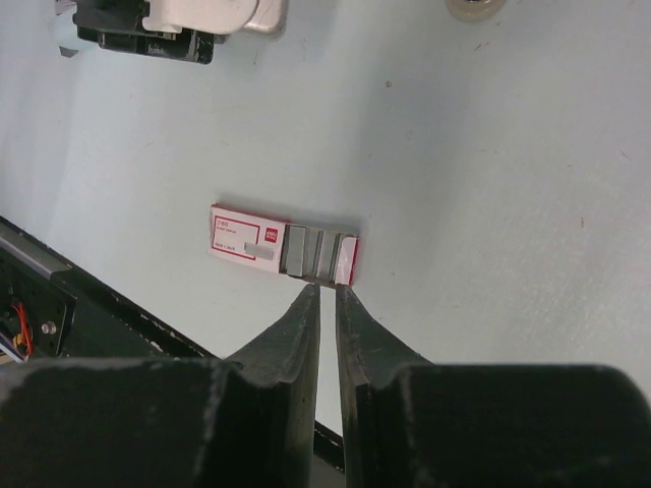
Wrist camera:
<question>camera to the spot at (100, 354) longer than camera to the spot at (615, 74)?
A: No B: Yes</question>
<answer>B</answer>
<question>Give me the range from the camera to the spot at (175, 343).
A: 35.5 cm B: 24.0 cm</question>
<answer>A</answer>
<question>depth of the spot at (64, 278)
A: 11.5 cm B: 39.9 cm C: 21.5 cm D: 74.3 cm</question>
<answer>B</answer>
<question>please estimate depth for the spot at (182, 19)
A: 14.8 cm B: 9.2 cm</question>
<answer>A</answer>
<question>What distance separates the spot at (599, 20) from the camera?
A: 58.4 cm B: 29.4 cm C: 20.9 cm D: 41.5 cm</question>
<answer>C</answer>
